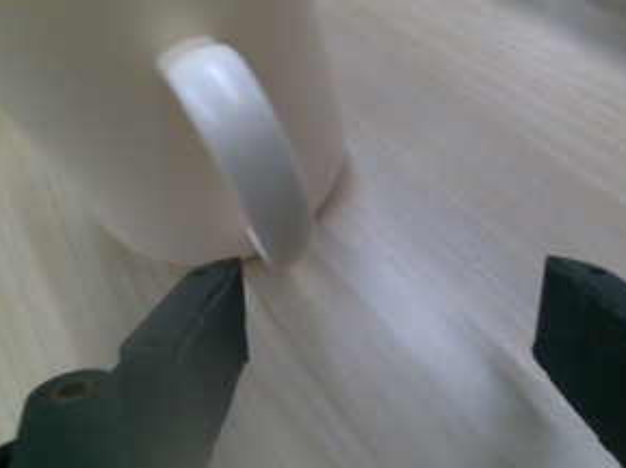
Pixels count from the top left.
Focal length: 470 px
Query: I'd like the distance from the camera to the handle. Use millimeters. Leave out the unit.
Result: 83
Query: Tell me the width of the handle in the real world. Use millimeters. Leave out the unit.
Result: 14
Query: Longest side of the handle — how long? Use millimeters. Leave out the unit.
Result: 43
